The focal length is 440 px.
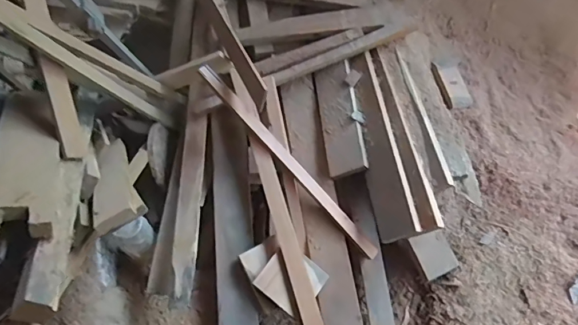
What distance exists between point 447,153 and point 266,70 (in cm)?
60.1

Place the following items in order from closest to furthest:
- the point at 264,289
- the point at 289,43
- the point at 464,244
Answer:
1. the point at 264,289
2. the point at 464,244
3. the point at 289,43

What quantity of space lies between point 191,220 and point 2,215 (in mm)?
524

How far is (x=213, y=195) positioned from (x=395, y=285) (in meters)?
0.60

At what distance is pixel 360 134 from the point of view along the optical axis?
131.7 centimetres

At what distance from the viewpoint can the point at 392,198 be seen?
1.23 m

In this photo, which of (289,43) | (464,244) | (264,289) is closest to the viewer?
(264,289)

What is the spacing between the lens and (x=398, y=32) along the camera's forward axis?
55.79 inches

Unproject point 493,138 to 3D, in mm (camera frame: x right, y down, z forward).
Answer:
(647, -77, 1407)

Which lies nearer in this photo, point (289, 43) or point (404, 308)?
point (404, 308)

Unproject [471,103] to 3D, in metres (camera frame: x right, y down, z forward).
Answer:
(0.577, -0.186, 1.404)

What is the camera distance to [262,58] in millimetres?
1466

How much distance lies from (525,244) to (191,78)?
1.15 meters

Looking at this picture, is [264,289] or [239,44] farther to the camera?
[239,44]

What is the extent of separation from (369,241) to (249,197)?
1.276 ft

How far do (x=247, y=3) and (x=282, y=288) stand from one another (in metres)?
0.98

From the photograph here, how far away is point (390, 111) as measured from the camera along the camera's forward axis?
1.31 meters

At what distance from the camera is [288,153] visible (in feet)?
4.25

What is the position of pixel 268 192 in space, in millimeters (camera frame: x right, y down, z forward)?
(-58, 86, 1271)

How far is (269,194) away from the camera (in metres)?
1.27

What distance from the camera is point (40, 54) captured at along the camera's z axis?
40.82 inches

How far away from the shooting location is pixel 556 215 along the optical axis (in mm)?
1319

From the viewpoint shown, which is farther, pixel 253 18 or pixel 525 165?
pixel 253 18
